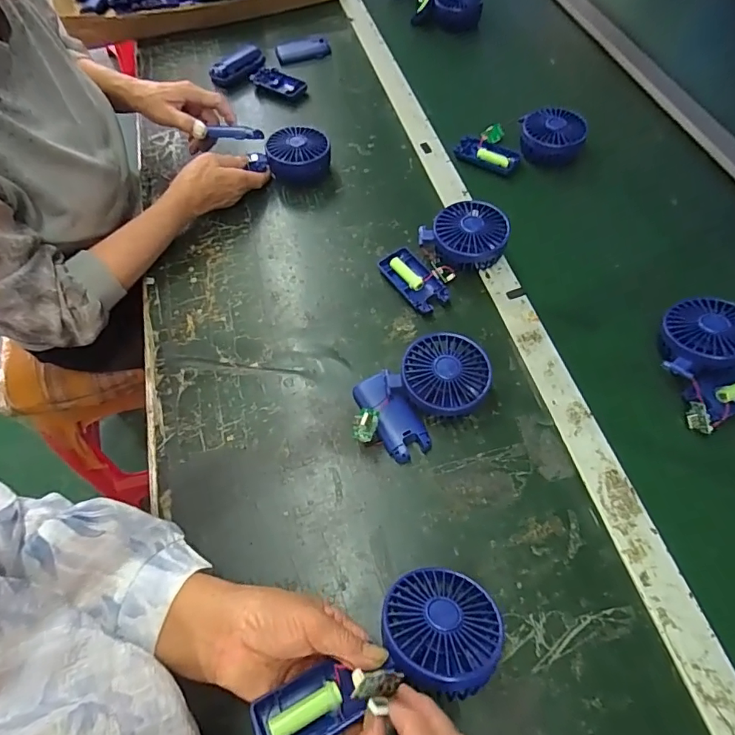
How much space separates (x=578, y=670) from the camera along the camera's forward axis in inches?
14.74

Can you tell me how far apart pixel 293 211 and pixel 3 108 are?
0.32 metres

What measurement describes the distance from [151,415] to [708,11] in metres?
1.25

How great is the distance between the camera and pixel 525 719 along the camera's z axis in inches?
14.17

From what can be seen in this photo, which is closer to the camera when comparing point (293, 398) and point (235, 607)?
point (235, 607)

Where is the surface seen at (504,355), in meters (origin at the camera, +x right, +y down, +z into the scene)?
(0.148, -0.013, 0.517)

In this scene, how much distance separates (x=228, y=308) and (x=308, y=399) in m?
0.16

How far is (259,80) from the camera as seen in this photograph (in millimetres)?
776

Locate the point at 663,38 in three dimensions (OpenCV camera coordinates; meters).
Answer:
(0.636, -0.707, 1.024)

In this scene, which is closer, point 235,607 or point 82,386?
point 235,607

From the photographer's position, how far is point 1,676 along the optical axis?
22.3cm

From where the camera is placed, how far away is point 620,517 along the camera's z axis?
42.5cm

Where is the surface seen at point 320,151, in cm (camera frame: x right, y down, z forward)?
(-6.3, -29.0, 64.2)

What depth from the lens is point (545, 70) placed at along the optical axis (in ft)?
2.80

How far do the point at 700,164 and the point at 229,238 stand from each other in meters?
0.72

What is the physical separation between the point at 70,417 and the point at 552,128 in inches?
34.05

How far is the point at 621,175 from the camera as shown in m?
0.79

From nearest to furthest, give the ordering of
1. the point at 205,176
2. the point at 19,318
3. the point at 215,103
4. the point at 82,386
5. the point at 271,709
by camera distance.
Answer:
the point at 271,709 → the point at 19,318 → the point at 205,176 → the point at 215,103 → the point at 82,386

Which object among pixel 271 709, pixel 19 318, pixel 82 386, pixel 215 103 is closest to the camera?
pixel 271 709

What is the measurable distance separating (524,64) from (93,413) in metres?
0.97

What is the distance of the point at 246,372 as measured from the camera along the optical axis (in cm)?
52.2

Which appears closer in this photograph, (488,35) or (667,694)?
(667,694)

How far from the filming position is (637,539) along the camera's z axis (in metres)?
0.41
